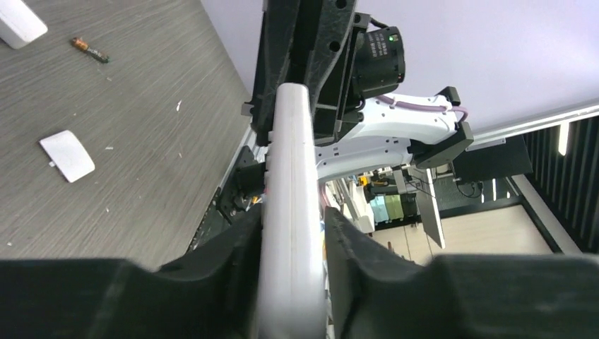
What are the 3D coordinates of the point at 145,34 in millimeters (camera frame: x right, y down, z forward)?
(-245, -215, 479)

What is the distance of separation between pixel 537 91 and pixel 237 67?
0.755 metres

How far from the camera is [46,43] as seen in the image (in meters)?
0.327

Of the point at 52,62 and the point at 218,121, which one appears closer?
the point at 52,62

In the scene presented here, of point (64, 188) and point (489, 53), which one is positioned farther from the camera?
point (489, 53)

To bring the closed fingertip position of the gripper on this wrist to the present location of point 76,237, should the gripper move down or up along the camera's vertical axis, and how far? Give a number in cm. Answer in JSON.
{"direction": "down", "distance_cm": 5.1}

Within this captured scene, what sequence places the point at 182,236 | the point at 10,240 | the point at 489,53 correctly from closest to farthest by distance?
the point at 10,240
the point at 182,236
the point at 489,53

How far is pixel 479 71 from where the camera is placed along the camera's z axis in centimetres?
73.6

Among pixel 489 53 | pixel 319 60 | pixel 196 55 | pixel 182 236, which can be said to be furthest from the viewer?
pixel 489 53

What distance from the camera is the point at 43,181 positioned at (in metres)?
0.292

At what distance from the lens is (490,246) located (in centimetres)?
405.1

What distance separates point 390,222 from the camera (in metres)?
4.400

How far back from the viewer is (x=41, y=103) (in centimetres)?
30.7

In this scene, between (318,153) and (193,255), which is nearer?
(193,255)

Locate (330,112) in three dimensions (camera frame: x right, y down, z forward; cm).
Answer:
(2.3, -4.3, 22.6)

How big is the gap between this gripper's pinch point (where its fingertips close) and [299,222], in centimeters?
5.0

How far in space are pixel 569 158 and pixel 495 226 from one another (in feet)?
3.908

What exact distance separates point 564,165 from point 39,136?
4952 mm

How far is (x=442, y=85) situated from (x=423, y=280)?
0.832m

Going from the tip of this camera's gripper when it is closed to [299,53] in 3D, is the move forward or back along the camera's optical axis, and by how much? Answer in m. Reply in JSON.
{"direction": "forward", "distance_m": 0.066}

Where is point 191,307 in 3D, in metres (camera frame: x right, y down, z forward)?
(-0.019, 0.024, 0.052)

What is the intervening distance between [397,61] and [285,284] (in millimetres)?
264

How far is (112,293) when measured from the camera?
0.110ft

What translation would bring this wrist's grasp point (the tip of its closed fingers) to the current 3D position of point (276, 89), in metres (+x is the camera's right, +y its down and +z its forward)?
(-0.010, -0.065, 0.027)

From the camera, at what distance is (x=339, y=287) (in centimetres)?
9.6

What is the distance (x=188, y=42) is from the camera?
23.23 inches

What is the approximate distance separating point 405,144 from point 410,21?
0.341 meters
